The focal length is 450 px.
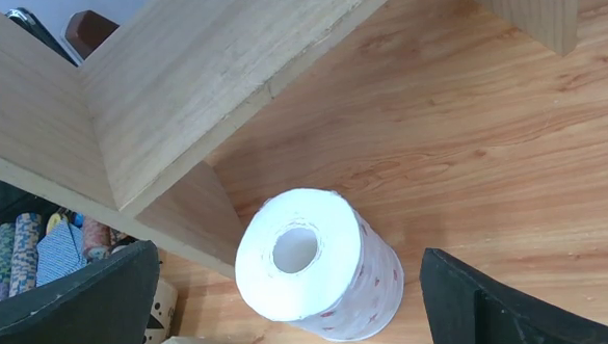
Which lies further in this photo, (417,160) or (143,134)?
(417,160)

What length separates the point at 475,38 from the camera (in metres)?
0.498

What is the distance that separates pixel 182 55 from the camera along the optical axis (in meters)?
0.356

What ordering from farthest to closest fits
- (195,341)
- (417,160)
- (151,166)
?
1. (417,160)
2. (195,341)
3. (151,166)

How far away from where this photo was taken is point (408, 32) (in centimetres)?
54.7

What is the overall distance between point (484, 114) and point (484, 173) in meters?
0.065

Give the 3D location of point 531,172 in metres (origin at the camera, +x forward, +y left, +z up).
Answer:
(0.405, -0.208, 0.000)

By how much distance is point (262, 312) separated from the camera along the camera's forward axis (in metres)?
0.335

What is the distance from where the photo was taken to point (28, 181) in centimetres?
26.2

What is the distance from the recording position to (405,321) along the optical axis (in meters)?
0.396

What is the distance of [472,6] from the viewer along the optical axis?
1.705ft

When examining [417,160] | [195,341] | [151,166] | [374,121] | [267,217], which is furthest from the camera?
[374,121]

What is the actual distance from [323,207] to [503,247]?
16.8 cm

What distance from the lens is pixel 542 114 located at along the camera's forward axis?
424 millimetres

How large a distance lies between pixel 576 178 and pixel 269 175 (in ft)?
1.060

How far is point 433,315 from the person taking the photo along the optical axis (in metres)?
0.131

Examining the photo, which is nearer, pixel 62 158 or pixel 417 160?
pixel 62 158

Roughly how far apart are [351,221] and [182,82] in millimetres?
165

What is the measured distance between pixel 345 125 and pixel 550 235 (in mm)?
248

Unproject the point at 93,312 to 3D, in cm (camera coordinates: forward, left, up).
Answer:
(10.3, 5.0, -3.3)

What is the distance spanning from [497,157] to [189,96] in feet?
0.945

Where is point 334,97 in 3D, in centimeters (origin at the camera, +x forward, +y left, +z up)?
(55.6, -3.7, 9.1)
